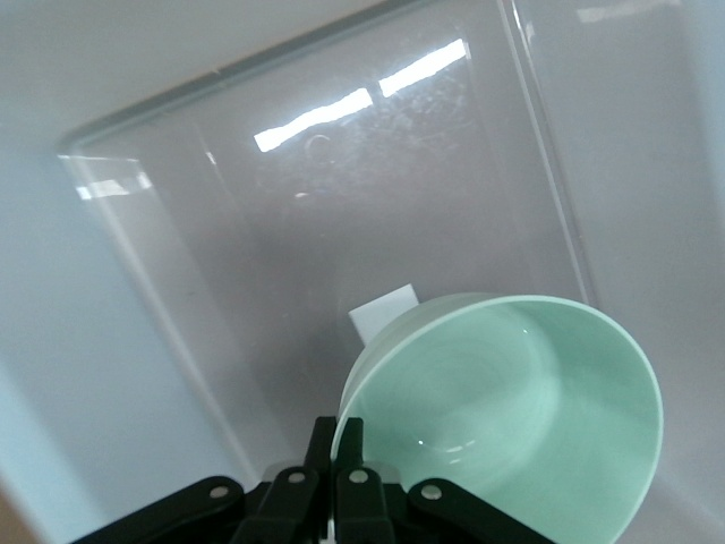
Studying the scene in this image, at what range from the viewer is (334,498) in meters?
0.110

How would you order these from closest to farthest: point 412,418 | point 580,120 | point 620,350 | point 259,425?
1. point 620,350
2. point 412,418
3. point 580,120
4. point 259,425

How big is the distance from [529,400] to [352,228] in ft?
0.377

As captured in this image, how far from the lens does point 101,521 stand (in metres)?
0.221

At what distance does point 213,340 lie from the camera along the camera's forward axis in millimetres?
231

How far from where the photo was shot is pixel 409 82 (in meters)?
0.205

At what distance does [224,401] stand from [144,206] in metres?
0.110

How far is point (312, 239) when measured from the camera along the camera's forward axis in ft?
0.726

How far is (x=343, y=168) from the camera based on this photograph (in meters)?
0.213

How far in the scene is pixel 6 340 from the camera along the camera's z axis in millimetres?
185

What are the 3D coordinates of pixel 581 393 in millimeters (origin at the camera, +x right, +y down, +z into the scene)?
(90, 49, 182)

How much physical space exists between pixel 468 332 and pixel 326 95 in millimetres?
126

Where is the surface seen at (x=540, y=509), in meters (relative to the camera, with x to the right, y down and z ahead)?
(0.071, 0.095, 0.177)

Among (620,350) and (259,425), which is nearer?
(620,350)

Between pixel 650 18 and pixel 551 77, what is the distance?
0.168 feet

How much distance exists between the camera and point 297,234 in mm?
220

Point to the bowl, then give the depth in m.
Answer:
(509,419), 0.194 m

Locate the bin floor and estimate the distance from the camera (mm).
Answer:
[340,205], 218 mm

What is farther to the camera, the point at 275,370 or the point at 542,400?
the point at 275,370
